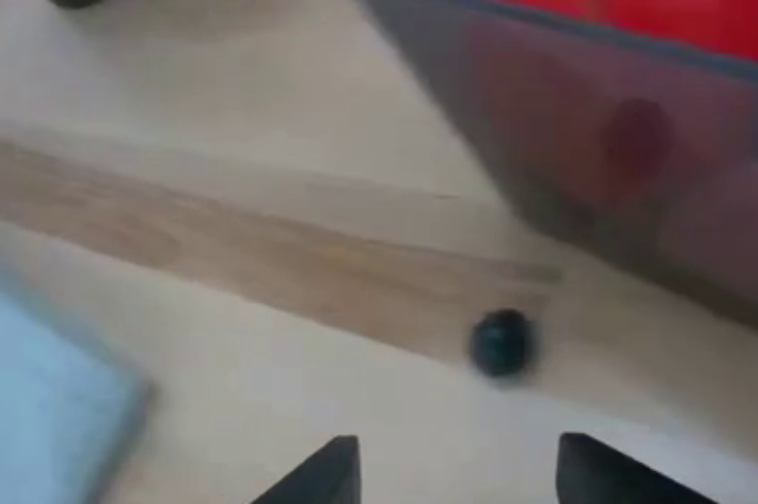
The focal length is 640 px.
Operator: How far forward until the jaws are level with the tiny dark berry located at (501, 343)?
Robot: approximately 4.6 centimeters
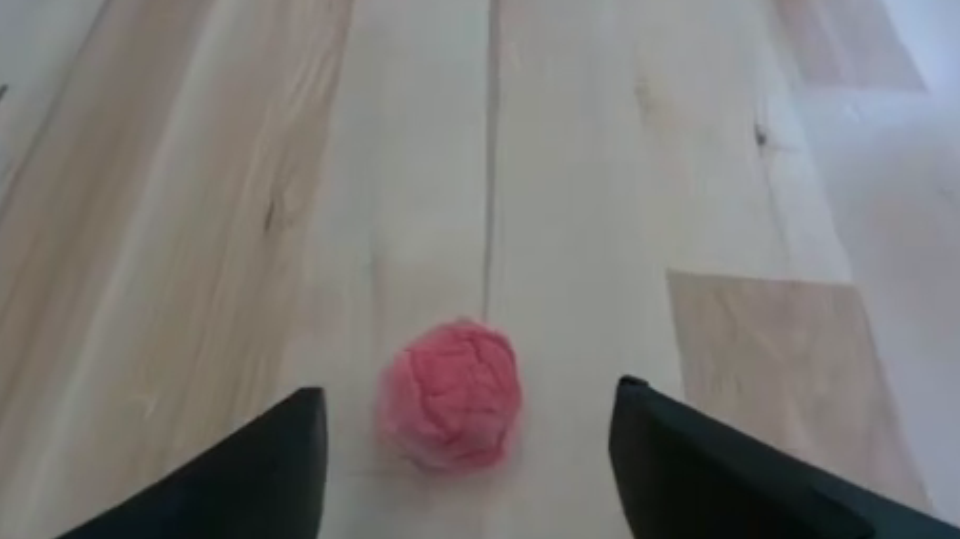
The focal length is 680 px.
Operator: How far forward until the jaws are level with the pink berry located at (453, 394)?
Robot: approximately 1.8 centimeters
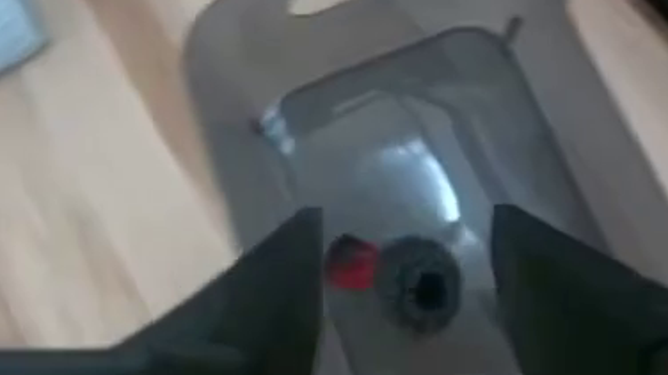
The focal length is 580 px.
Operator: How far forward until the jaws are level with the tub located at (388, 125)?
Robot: approximately 15.5 centimeters
